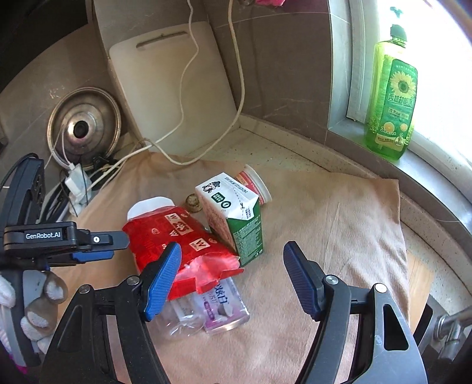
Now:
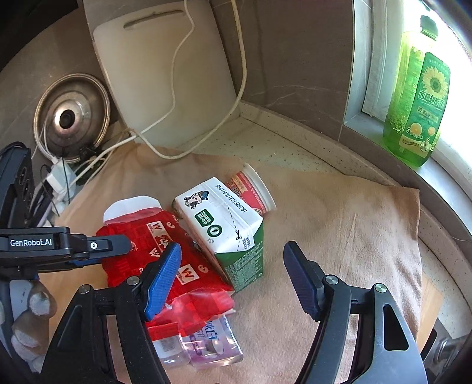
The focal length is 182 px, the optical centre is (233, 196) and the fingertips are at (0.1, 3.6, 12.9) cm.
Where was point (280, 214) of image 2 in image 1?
[276, 205]
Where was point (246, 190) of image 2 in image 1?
[247, 184]
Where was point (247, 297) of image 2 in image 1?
[251, 270]
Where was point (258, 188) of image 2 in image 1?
[257, 183]
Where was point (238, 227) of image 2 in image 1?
[242, 201]
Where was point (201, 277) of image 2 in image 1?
[211, 245]
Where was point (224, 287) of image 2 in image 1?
[231, 253]
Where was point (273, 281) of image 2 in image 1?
[271, 255]
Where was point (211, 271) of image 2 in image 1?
[219, 243]
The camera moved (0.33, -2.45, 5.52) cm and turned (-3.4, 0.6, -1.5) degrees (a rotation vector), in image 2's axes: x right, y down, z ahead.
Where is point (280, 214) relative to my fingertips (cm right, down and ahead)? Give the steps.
Match in image 1: (276, 205)
Lens distortion: small
Corrected for the turn = (276, 205) rotated by (3.4, -0.6, 1.5) degrees = (274, 195)
Shift in y = 195 - 214 = -19 px
Pixels from centre = 195 - 196 = -1 px
Depth = (focal length * move down - pixels from centre * move ahead) / shift = (182 * (-2.45) - (-1) * 5.52) / (-19) = (-445.9 - (-5.52)) / (-19) = -440.38 / (-19) = 23.2 cm
Right of the camera: about 6.2 cm
Down from the camera: about 2.4 cm
From the fingertips = (right, down, depth) - fingertips = (6.2, 2.4, 23.2) - (0.1, 3.6, 12.9) = (6.1, -1.2, 10.3) cm
Would the fingertips close on that exact spot? no
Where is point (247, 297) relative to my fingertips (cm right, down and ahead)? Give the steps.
Match in image 1: (251, 270)
Lens distortion: too large to triangulate
Depth: about 17.1 cm
Right of the camera: about 1.5 cm
Down from the camera: about 10.8 cm
From the fingertips = (right, down, depth) - fingertips = (1.5, 10.8, 17.1) - (0.1, 3.6, 12.9) = (1.4, 7.2, 4.2) cm
Would the fingertips close on that exact spot? no
